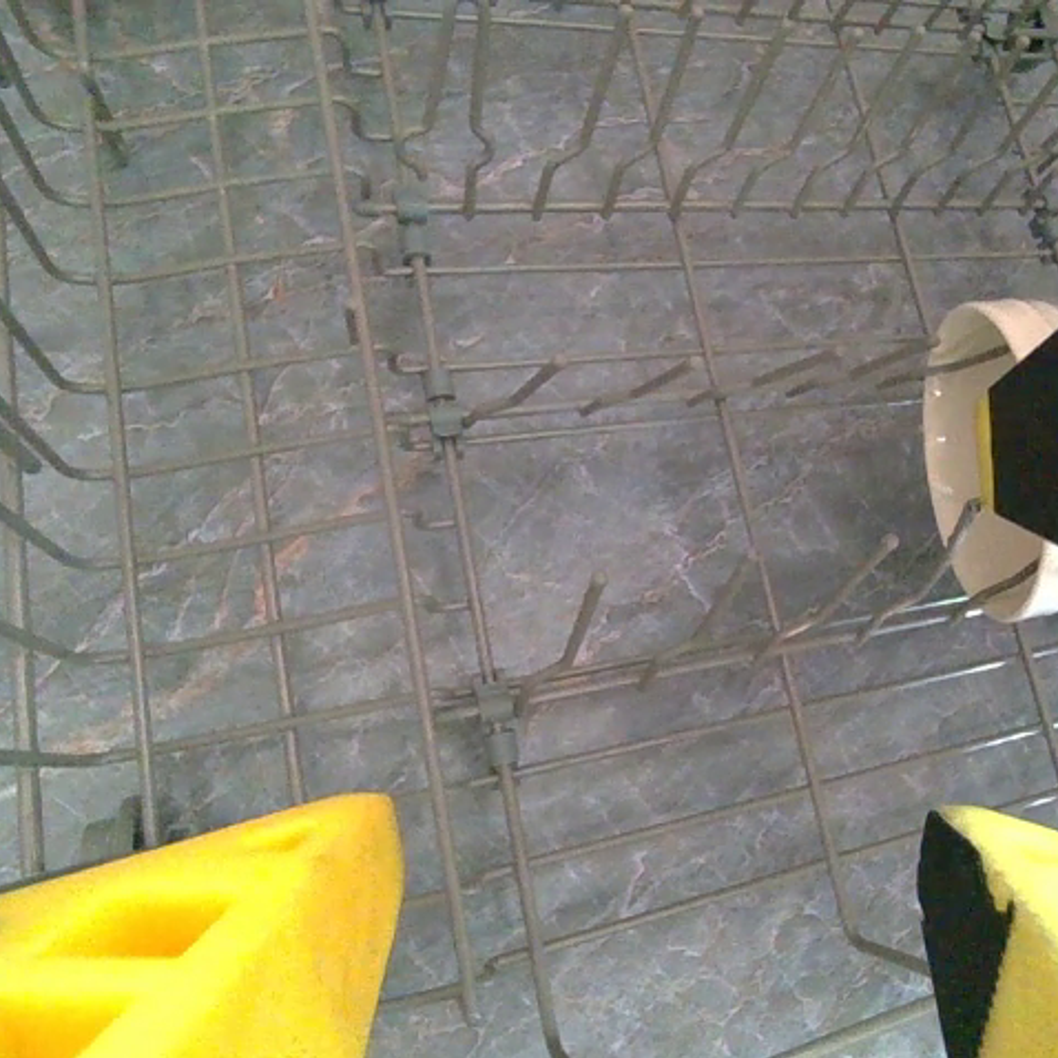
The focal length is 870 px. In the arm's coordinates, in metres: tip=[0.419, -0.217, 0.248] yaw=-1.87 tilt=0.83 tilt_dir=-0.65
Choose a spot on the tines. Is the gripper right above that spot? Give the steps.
Tines: at (585, 623)
Spot straight below the gripper: (459, 834)
Gap right in the picture ≈ 0.049 m
Gap up in the picture ≈ 0.076 m
Picture right, in the arm's axes = (cos(yaw), sin(yaw)) = (cos(-1.87), sin(-1.87)) = (-0.295, -0.956)
Picture up, in the arm's axes = (-sin(yaw), cos(yaw)) = (0.956, -0.295)
Move = gap right * picture right + gap up * picture up = 0.049 * (-0.295, -0.956) + 0.076 * (0.956, -0.295) = (0.058, -0.069) m
Goal = tip + move = (0.419, -0.217) + (0.058, -0.069) = (0.477, -0.286) m
Distance to move = sqrt(0.058^2 + (-0.069)^2) = 0.090 m
Lined up (within 0.02 m)? 0.090 >= 0.02, so no
